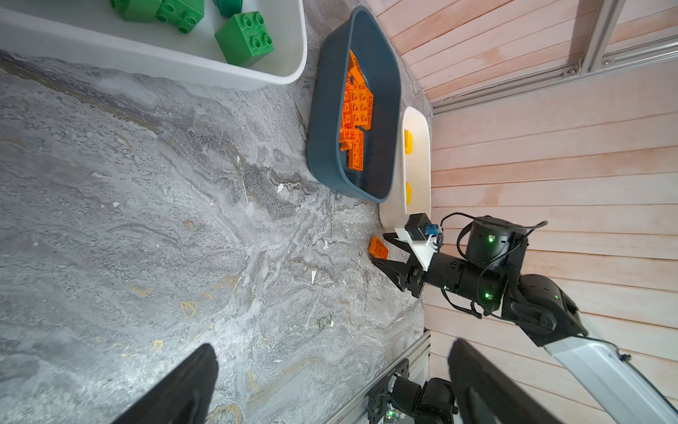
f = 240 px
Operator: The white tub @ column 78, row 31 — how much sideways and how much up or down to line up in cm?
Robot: Left: 12.5 cm, then up: 11.3 cm
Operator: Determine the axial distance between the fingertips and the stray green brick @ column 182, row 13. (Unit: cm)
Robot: 18.3 cm
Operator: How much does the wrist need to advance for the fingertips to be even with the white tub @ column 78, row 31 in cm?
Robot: 8.6 cm
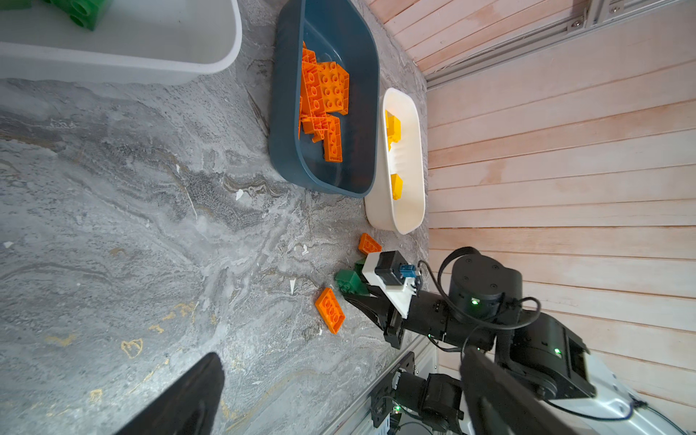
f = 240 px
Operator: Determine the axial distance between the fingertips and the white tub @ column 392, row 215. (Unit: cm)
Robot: 32.3 cm
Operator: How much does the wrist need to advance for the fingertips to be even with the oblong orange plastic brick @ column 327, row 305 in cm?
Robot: 22.0 cm
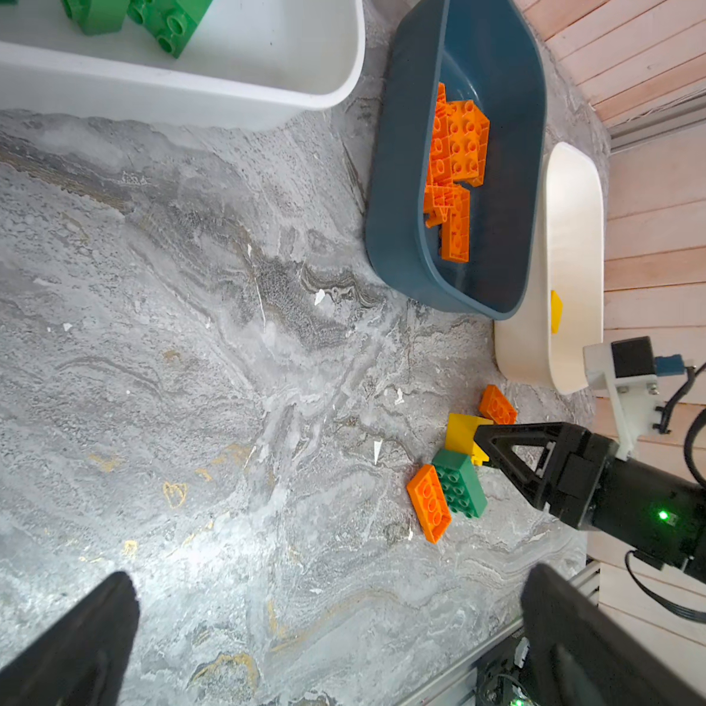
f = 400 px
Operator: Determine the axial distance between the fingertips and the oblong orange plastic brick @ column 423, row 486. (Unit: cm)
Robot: 21.4 cm
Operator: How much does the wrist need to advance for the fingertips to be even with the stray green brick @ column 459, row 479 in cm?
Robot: 22.4 cm
